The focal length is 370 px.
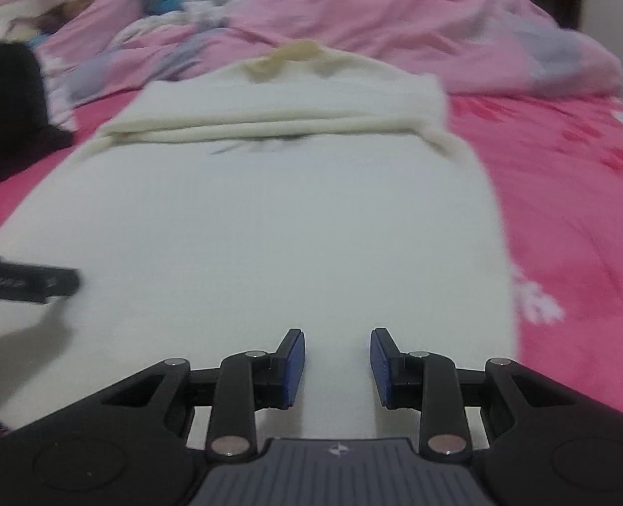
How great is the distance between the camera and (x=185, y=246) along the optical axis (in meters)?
0.241

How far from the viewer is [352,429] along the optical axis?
0.434 feet

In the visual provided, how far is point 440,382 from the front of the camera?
0.083 metres

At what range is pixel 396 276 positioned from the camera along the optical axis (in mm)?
205

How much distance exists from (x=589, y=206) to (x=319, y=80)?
0.401 m

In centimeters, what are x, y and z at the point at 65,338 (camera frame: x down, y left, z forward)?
(5.0, 14.8, 18.5)

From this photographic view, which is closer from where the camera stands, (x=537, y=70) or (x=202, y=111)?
(x=202, y=111)

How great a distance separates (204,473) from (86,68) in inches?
34.49

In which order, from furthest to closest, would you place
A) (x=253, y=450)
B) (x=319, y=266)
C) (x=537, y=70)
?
(x=537, y=70), (x=319, y=266), (x=253, y=450)

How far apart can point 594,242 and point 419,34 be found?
431mm

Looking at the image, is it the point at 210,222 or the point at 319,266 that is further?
the point at 210,222

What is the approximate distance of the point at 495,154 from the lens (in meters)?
0.340

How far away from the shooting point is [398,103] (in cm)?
39.1

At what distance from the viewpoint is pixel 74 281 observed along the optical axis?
204 millimetres

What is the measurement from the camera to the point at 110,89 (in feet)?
2.148

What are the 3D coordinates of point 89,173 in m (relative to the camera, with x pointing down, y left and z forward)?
(-0.086, 0.246, 0.354)

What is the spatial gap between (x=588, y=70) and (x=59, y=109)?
3.206 ft
